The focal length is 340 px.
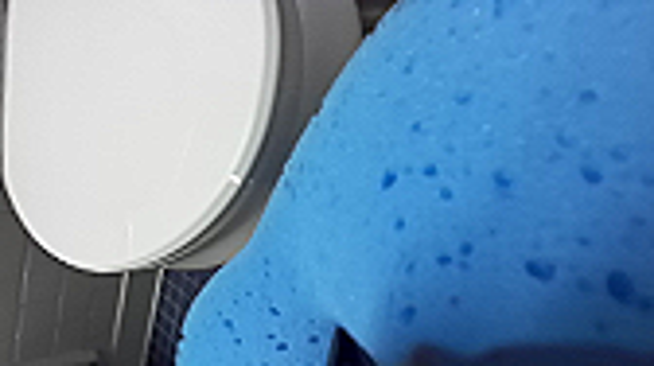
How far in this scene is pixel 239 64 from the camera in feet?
0.630

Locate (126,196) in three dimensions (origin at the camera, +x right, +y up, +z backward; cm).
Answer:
(-14.6, -0.8, -25.8)

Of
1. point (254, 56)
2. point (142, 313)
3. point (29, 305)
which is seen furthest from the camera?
point (142, 313)

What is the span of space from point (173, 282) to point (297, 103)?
98.4 cm

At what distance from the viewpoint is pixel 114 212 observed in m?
0.268

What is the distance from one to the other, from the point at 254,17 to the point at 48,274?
94.2 centimetres

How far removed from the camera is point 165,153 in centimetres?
23.0

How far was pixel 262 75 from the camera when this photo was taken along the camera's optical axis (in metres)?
0.184

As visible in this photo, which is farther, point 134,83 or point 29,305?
point 29,305

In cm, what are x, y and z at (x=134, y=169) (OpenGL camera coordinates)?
(-13.5, 1.2, -24.9)

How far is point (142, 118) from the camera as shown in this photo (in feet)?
0.790

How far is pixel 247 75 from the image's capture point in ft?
0.621

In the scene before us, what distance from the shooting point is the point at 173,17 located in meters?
0.219

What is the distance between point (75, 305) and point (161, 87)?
0.938 m

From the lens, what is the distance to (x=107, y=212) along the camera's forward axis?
0.899 ft

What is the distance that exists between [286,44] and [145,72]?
11.4 centimetres

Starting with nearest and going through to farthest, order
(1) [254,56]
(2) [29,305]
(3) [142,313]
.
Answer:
(1) [254,56]
(2) [29,305]
(3) [142,313]

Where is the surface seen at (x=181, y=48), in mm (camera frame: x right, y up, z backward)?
(-87, 88, -217)

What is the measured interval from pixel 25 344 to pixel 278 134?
102.5 centimetres

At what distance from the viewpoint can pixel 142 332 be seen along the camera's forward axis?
1.074m

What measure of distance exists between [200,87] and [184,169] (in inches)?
2.09

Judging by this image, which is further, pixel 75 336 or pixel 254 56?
pixel 75 336

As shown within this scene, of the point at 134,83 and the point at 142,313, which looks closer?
the point at 134,83
